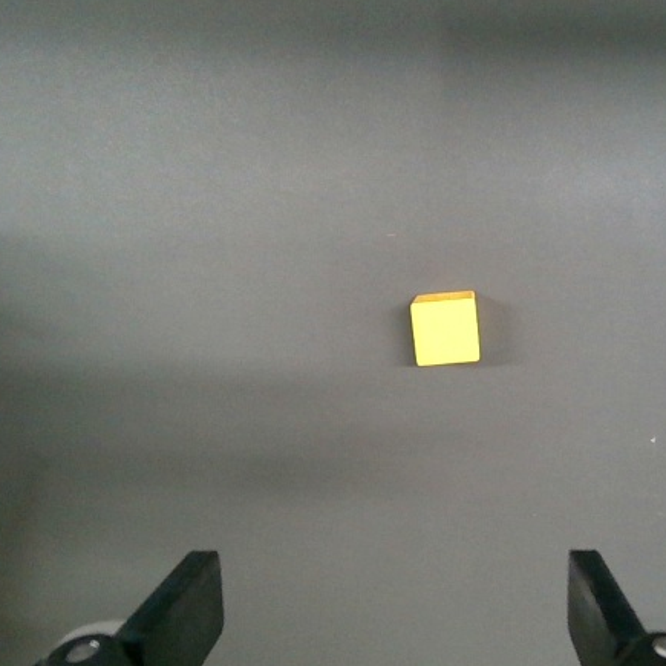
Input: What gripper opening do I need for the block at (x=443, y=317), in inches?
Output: 1.9 in
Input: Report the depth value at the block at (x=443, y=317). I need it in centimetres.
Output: 46.2 cm
